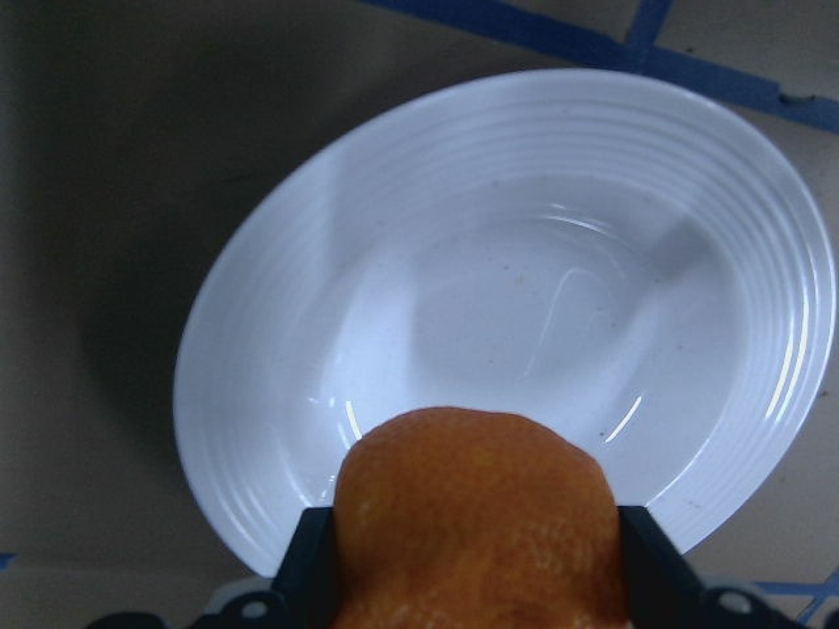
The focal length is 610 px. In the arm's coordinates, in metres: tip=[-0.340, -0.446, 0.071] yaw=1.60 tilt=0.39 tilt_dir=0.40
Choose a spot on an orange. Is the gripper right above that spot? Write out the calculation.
Orange: at (476, 523)
Where the gripper would land: (426, 380)
Offset right in the image ≈ -0.002 m
Offset up in the image ≈ 0.017 m, after correcting for the viewing angle (in raw pixels, the point is below the landing spot)
Image right, in the arm's axes = (cos(yaw), sin(yaw)) = (cos(1.60), sin(1.60)) = (-0.029, 1.000)
Image up, in the arm's axes = (-sin(yaw), cos(yaw)) = (-1.000, -0.029)
Move = offset right * image right + offset up * image up = -0.002 * (-0.029, 1.000) + 0.017 * (-1.000, -0.029) = (-0.017, -0.002) m
Goal = tip + move = (-0.340, -0.446) + (-0.017, -0.002) = (-0.357, -0.448) m
Length of the move = sqrt((-0.017)^2 + (-0.002)^2) = 0.017 m
Lined up (within 0.02 m)? 0.017 < 0.02, so yes
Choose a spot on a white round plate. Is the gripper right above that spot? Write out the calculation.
White round plate: at (581, 252)
Where the gripper would land: (426, 380)
Offset right in the image ≈ 0.052 m
Offset up in the image ≈ 0.048 m
Image right, in the arm's axes = (cos(yaw), sin(yaw)) = (cos(1.60), sin(1.60)) = (-0.029, 1.000)
Image up, in the arm's axes = (-sin(yaw), cos(yaw)) = (-1.000, -0.029)
Move = offset right * image right + offset up * image up = 0.052 * (-0.029, 1.000) + 0.048 * (-1.000, -0.029) = (-0.050, 0.051) m
Goal = tip + move = (-0.340, -0.446) + (-0.050, 0.051) = (-0.390, -0.395) m
Length of the move = sqrt((-0.050)^2 + 0.051^2) = 0.071 m
Lined up (within 0.02 m)? 0.071 >= 0.02, so no
